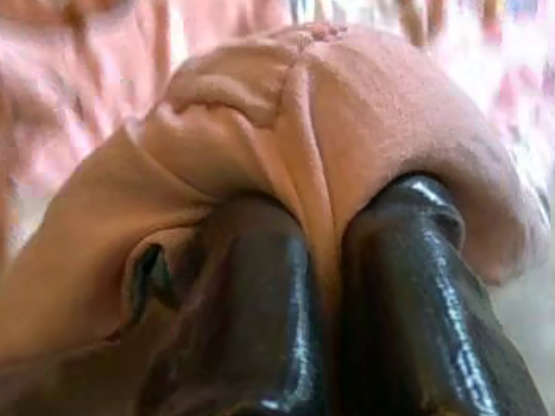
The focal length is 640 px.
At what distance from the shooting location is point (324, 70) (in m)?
0.09

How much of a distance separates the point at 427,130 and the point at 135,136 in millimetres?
45

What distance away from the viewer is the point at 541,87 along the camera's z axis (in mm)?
670

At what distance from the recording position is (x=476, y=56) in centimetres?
68.0

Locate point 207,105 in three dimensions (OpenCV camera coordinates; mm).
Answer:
(-11, -15, 97)

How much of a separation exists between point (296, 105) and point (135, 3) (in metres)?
0.58

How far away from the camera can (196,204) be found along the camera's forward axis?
0.10 metres

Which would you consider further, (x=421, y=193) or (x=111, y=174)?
(x=111, y=174)

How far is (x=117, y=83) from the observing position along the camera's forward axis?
55.7 centimetres

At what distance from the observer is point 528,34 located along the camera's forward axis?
0.71 m

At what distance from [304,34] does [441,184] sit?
0.03 metres

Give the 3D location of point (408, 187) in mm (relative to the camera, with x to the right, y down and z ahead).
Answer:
(17, -3, 83)

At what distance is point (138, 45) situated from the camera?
594 mm

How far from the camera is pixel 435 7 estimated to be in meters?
0.71

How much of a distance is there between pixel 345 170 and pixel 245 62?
2.6cm

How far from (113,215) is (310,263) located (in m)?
0.05

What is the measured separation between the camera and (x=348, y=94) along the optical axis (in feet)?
0.29

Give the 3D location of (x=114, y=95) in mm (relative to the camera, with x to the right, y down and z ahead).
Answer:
(-137, -93, 544)
